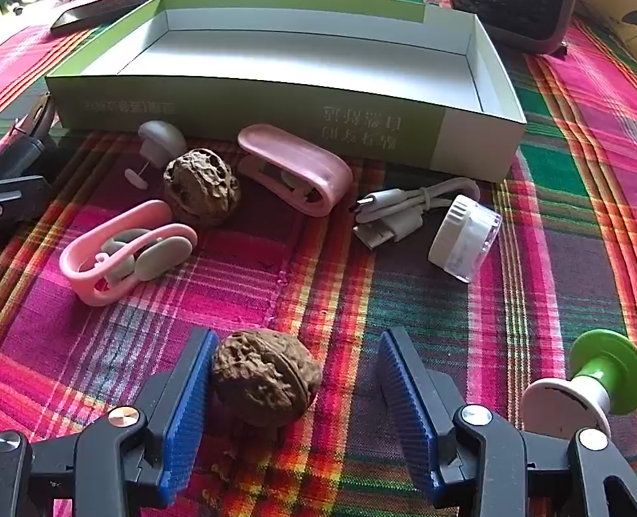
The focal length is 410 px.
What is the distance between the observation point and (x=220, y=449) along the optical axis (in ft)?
0.354

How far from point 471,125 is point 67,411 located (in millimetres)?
186

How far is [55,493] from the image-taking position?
6.0 centimetres

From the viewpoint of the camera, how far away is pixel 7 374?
11.3 centimetres

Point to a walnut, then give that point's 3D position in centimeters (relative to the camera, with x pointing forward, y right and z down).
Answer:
[266,377], at (10.1, -1.3, 3.0)

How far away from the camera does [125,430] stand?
7.1 centimetres

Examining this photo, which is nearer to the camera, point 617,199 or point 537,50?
point 617,199

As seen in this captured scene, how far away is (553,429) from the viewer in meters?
0.099

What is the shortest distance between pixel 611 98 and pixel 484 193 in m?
0.215

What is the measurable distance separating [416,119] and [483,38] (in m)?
0.116

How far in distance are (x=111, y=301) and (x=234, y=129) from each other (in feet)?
0.316

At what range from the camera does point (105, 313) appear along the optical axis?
0.132 metres

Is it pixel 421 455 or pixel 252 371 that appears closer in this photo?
pixel 421 455

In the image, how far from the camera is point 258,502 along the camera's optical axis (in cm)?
9.9

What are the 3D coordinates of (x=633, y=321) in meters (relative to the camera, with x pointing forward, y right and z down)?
(0.136, 0.135, 0.029)

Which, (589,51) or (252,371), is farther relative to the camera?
(589,51)

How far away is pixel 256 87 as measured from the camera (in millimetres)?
161

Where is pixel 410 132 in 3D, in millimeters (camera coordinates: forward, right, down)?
(167, 40, -53)
